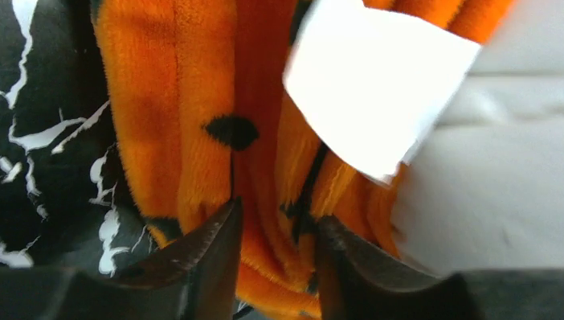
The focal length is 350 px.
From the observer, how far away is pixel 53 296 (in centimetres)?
3.2

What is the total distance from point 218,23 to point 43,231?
9.3cm

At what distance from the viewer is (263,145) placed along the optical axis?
0.126 m

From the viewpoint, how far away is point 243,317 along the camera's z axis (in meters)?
0.262

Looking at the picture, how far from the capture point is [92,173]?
12.9 cm

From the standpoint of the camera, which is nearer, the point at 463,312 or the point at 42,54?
the point at 463,312

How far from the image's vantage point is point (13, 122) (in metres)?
0.103

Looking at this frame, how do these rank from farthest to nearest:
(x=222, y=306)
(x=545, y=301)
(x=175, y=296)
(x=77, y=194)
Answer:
(x=77, y=194) > (x=222, y=306) > (x=175, y=296) > (x=545, y=301)

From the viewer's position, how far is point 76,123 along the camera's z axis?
119mm

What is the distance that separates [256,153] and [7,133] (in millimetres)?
78

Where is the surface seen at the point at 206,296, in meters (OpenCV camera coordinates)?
(-0.017, 0.031, 0.079)

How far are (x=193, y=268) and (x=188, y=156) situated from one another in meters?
0.051

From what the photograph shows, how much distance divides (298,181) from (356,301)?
56 millimetres

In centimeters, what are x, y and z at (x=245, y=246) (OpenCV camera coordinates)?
(-1.5, 3.5, 14.1)

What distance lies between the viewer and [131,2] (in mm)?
101

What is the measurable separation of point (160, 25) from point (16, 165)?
2.47 inches

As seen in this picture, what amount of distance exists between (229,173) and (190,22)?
0.171ft

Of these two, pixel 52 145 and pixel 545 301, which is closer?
pixel 545 301

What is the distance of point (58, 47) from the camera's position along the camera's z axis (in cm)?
10.8

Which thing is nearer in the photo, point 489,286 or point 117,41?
point 489,286

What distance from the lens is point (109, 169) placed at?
134 mm

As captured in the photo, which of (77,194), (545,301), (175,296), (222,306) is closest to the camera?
(545,301)

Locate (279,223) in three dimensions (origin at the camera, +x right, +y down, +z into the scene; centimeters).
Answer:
(-0.1, 2.4, 13.0)
